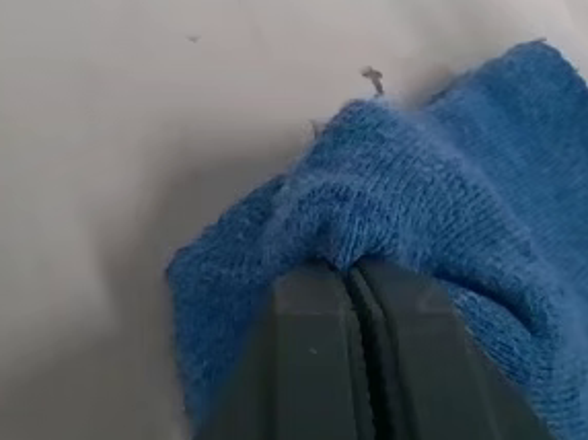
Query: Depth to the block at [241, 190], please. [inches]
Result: not in frame
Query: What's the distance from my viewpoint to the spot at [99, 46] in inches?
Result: around 5.5 inches
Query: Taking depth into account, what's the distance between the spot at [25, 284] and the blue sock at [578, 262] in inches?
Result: around 5.2 inches
